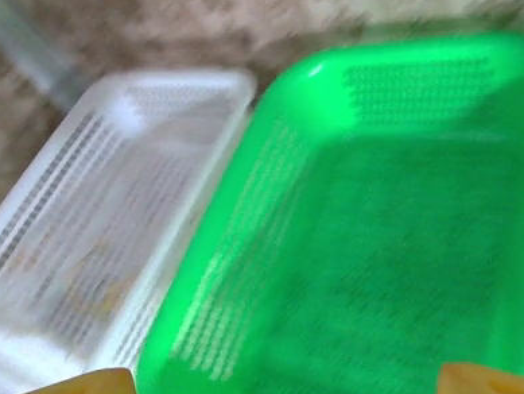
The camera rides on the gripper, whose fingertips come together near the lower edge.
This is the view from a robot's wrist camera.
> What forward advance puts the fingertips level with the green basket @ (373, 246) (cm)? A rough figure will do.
34
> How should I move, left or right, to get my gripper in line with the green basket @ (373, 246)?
right
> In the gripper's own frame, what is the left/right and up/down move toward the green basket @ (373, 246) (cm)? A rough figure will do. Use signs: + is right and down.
9, 17
